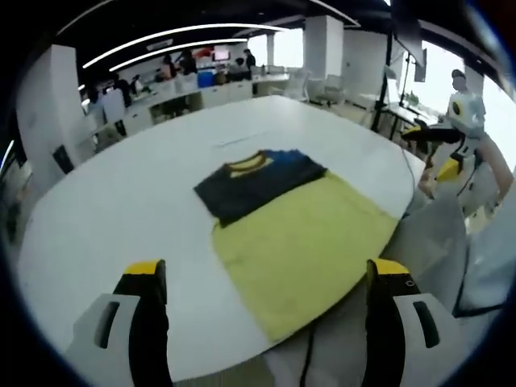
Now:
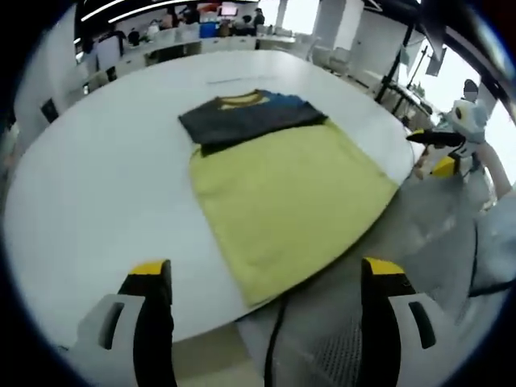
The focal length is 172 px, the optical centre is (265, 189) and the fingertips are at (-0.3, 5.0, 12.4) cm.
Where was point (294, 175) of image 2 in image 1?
[303, 234]
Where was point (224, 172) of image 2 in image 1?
[242, 242]
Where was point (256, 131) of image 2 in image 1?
[266, 197]
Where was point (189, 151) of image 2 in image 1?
[209, 224]
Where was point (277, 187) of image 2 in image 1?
[289, 248]
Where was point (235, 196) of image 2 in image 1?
[255, 261]
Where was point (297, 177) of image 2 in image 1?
[305, 236]
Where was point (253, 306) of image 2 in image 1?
[277, 341]
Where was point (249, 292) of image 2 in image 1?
[272, 330]
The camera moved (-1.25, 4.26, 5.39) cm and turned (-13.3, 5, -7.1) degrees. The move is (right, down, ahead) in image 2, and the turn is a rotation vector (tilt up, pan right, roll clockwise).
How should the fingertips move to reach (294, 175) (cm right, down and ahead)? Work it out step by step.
In image 1: (303, 234)
Lens distortion: too large to triangulate
Estimated depth ≈ 27.5 cm
Right of the camera ≈ 4.8 cm
Down from the camera ≈ -2.3 cm
Offset = (right, down, depth) − fingertips = (4.8, -2.3, 27.5) − (-0.3, 5.0, 12.4) = (5.1, -7.3, 15.1) cm
If I closed now, would that point be between the fingertips? no
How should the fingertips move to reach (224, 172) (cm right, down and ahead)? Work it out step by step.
In image 1: (242, 242)
Lens distortion: too large to triangulate
Estimated depth ≈ 25.8 cm
Right of the camera = (x − centre x) × depth ÷ focal length = (224 − 265) × 25.8 ÷ 172 = -6.1 cm
Down from the camera = (y − centre y) × depth ÷ focal length = (172 − 189) × 25.8 ÷ 172 = -2.6 cm
Offset = (right, down, depth) − fingertips = (-6.1, -2.6, 25.8) − (-0.3, 5.0, 12.4) = (-5.8, -7.6, 13.4) cm
If I closed now, would that point be between the fingertips? no
